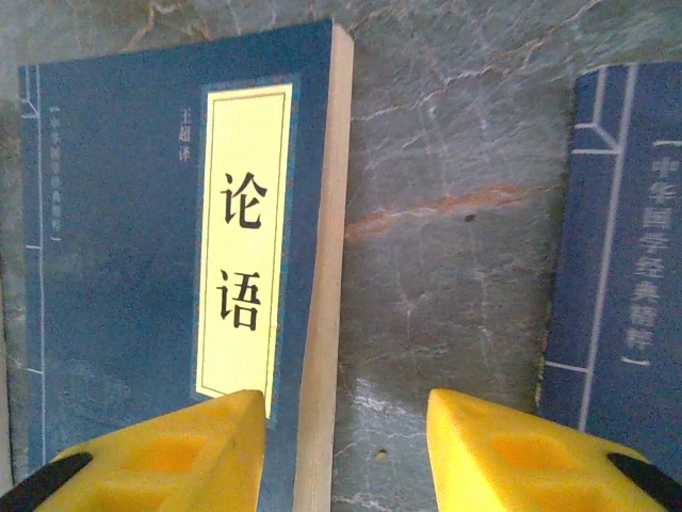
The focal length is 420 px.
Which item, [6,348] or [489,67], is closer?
[489,67]

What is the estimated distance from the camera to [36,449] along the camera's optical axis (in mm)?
166

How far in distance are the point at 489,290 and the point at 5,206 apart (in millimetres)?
200

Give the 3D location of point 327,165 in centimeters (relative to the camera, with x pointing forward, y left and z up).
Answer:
(11.1, 0.5, 2.3)

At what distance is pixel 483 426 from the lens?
7.2 cm

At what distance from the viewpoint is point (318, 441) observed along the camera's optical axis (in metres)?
0.123

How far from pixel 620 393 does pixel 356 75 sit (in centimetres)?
10.3

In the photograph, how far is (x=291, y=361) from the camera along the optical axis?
0.384 ft

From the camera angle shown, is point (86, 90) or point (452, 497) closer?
point (452, 497)

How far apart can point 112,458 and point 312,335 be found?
0.196ft

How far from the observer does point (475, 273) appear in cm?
10.9

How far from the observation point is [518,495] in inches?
2.13

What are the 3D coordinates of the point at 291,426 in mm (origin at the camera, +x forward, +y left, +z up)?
(118, 15, -49)

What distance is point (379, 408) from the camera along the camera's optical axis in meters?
0.121

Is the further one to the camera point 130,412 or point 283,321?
point 130,412

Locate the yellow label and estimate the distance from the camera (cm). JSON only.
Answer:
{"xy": [243, 256], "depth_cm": 12.1}

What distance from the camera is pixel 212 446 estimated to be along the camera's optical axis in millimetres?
66

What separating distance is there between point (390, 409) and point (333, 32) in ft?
0.340
